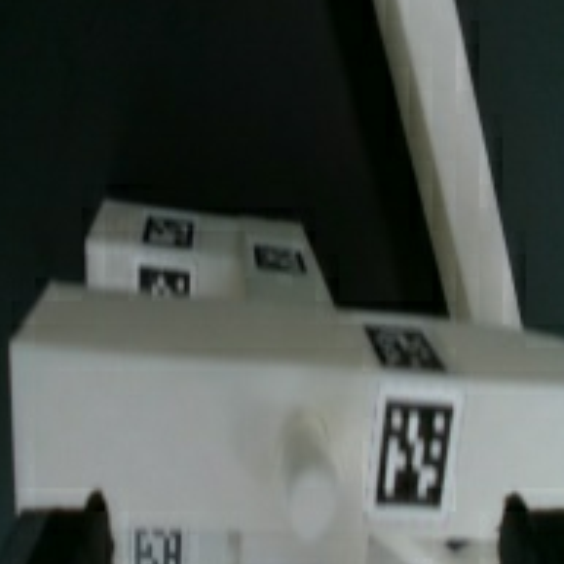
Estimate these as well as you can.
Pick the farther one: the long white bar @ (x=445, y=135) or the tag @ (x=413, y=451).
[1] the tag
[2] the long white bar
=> [2]
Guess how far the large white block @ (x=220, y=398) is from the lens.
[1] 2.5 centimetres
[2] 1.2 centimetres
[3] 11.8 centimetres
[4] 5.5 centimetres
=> [3]
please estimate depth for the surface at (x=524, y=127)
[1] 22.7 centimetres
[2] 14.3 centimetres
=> [1]
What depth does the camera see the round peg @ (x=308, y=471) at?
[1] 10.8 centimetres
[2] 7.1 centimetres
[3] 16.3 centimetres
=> [1]
